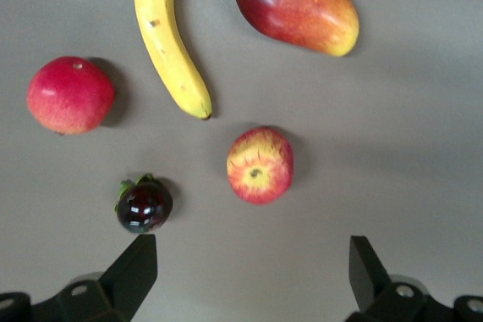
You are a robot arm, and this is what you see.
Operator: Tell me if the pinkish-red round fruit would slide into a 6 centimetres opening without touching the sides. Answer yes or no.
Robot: no
